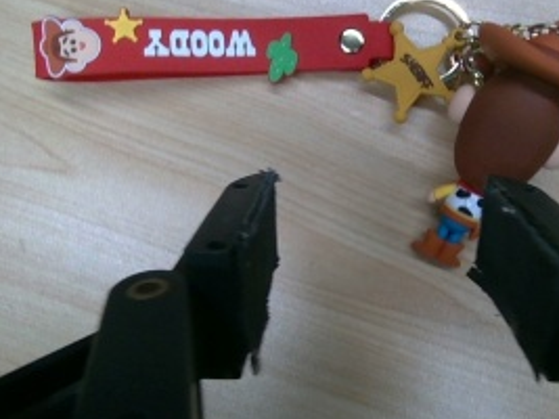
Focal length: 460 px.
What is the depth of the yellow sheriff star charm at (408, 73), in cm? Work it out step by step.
Real span ≈ 2.3 cm
Edges: (398, 122), (415, 46)
Span in the image = √((415 − 398)² + (122 − 46)²) = 78 px
Distance = focal length × real span / span in the image = 460 × 2.3 / 78 = 13.6 cm
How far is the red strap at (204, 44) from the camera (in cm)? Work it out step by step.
Real span ≈ 10.5 cm
Edges: (34, 46), (392, 42)
Span in the image = √((392 − 34)² + (46 − 42)²) = 358 px
Distance = focal length × real span / span in the image = 460 × 10.5 / 358 = 13.5 cm
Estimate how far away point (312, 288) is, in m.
0.146
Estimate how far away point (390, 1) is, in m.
0.145
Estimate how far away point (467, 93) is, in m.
0.129
